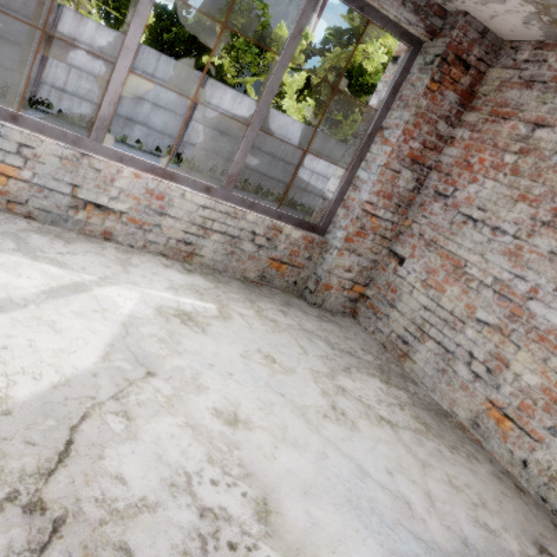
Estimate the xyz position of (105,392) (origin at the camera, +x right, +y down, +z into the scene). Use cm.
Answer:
(-86, 56, 219)

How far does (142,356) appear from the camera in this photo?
2600mm

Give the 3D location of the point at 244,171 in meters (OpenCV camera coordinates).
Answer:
(-1.61, -4.97, 19.79)

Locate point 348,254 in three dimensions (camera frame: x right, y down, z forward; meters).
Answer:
(0.72, -0.28, 4.83)

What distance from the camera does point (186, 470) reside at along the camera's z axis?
6.66ft

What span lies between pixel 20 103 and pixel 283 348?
15758 millimetres

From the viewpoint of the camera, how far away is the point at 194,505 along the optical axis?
1895 mm

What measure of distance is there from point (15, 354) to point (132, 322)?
849 millimetres

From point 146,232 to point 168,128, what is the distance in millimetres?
15105

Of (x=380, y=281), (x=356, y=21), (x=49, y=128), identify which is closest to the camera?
(x=49, y=128)

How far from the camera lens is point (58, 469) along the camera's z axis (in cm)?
170

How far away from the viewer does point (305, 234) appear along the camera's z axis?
4.73m

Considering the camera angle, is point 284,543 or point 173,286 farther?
point 173,286

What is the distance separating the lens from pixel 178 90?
55.6ft

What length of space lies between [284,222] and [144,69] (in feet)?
48.0

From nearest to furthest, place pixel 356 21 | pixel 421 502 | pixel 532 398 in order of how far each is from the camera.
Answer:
1. pixel 421 502
2. pixel 532 398
3. pixel 356 21

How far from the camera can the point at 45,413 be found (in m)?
1.89

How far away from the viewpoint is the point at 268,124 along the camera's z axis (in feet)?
62.6

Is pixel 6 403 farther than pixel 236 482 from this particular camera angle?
No

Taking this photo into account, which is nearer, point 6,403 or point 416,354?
point 6,403

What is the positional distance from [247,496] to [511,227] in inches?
124

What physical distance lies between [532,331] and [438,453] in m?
1.20

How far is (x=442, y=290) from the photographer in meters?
4.37
